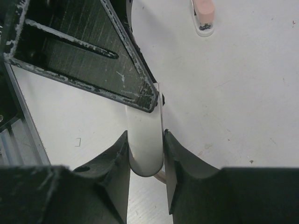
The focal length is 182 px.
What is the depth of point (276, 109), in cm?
22.7
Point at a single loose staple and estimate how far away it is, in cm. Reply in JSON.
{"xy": [78, 141], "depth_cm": 27.6}
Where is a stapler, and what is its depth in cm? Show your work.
Position in the image: (145, 140)
Opposite edges: (127, 135), (162, 134)
Apparent size = √((162 - 127)² + (135 - 134)²) = 35 px
Actual size ≈ 2.3 cm
Depth = focal length · actual size / apparent size = 182 · 2.3 / 35 = 12.0 cm
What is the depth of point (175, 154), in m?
0.093
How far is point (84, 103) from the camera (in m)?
0.294
